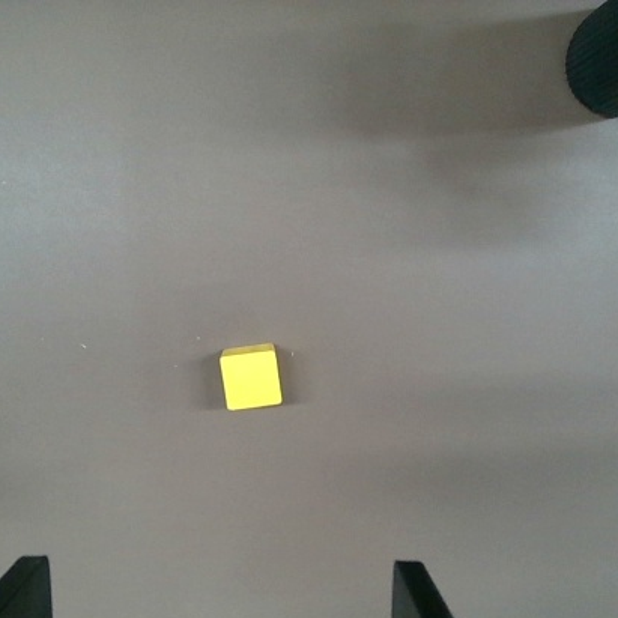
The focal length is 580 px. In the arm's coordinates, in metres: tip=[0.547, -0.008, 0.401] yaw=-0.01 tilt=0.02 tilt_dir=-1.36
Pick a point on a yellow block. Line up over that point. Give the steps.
Yellow block: at (250, 378)
Going straight down, the gripper lands at: (247, 375)
Gap right in the image ≈ 0.002 m
Gap up in the image ≈ -0.003 m
Image right, in the arm's axes = (cos(yaw), sin(yaw)) = (cos(-0.01), sin(-0.01)) = (1.000, -0.010)
Image up, in the arm's axes = (-sin(yaw), cos(yaw)) = (0.010, 1.000)
Move = gap right × image right + gap up × image up = 0.002 × (1.000, -0.010) + (-0.003) × (0.010, 1.000) = (0.002, -0.003) m
Target = tip + move = (0.547, -0.008) + (0.002, -0.003) = (0.549, -0.011) m
Distance to move = √(0.002² + (-0.003)²) = 0.004 m
Lined up before moving (within 0.02 m)? 0.004 < 0.02, so yes
